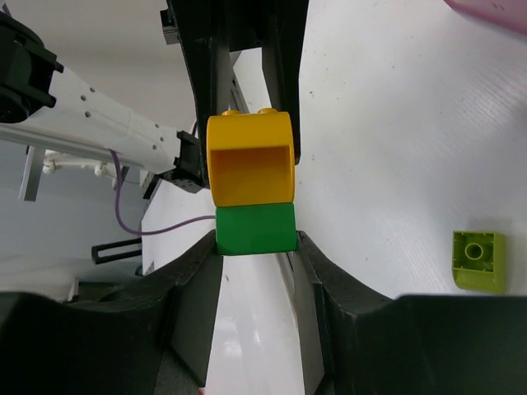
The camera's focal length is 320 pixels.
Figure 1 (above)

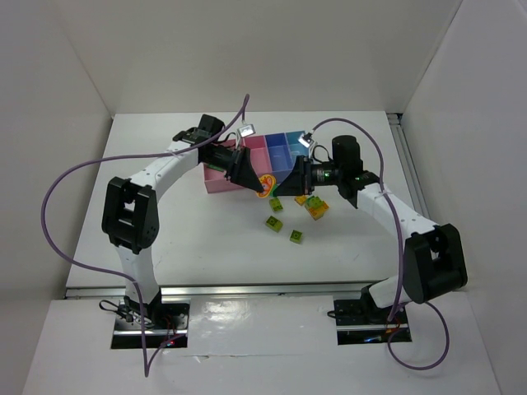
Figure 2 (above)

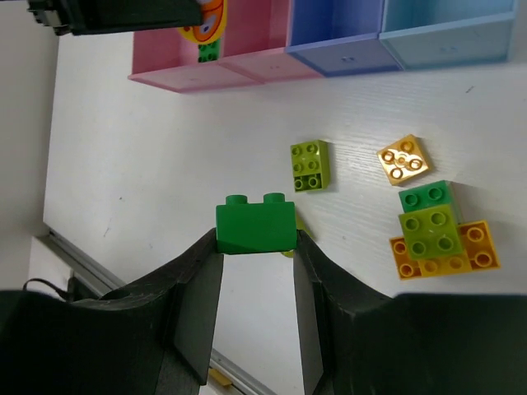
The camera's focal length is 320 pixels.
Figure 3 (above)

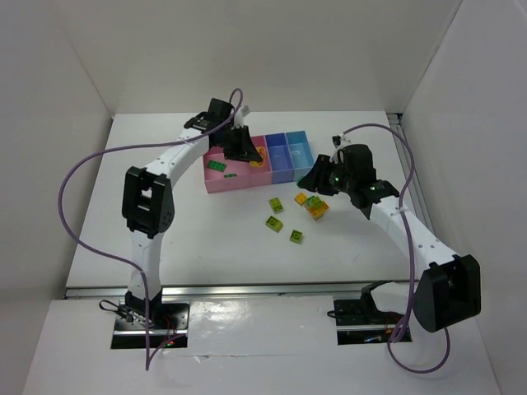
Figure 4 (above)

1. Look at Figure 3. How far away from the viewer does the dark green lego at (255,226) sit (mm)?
133 mm
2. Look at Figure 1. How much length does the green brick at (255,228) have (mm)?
31 mm
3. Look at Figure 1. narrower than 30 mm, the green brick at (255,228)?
yep
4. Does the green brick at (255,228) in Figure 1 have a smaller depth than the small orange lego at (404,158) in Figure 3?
yep
